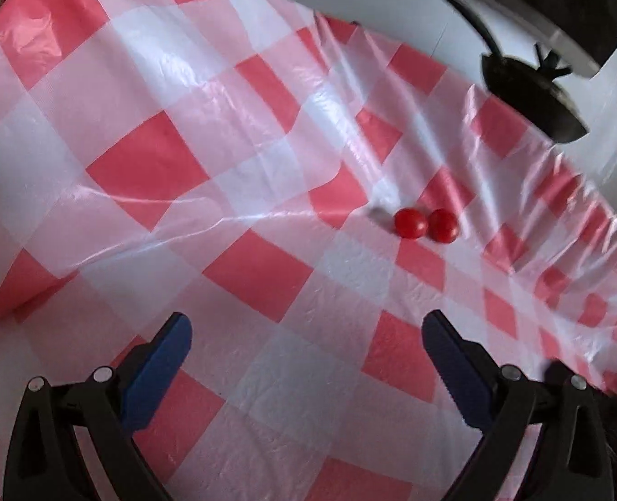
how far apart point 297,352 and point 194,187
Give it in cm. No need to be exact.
11 centimetres
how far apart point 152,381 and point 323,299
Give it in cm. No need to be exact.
13 centimetres
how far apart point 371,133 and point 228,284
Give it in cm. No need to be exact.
22 centimetres
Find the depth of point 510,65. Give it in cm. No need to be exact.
33 centimetres
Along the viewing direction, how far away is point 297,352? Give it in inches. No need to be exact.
6 inches
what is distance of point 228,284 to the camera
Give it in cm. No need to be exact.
17 centimetres
